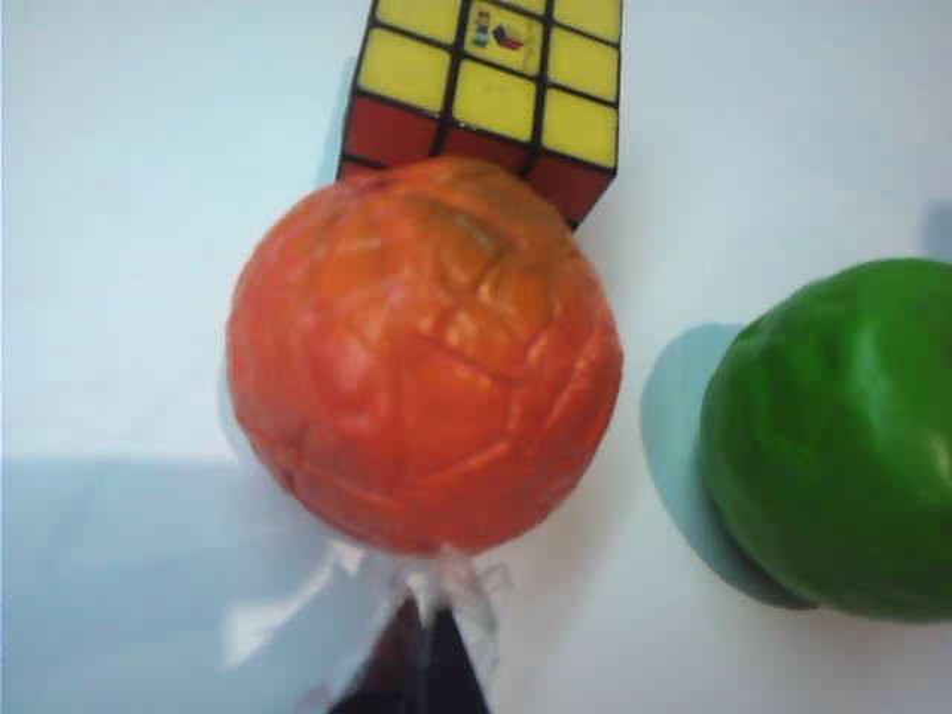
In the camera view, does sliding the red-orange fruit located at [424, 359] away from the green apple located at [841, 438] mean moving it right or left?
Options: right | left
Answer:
left
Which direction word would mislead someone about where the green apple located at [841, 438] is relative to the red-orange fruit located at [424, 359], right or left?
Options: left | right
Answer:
left
